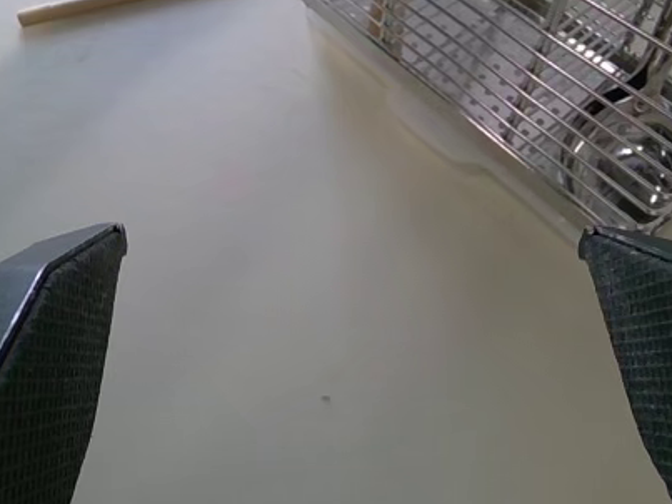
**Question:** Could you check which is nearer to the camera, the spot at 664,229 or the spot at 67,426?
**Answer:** The spot at 67,426

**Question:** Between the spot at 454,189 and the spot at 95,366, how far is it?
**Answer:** ~8.9 inches

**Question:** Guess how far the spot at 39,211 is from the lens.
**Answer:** ~11.1 inches

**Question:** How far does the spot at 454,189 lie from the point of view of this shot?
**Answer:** ~11.5 inches

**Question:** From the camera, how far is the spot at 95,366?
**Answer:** ~3.4 inches

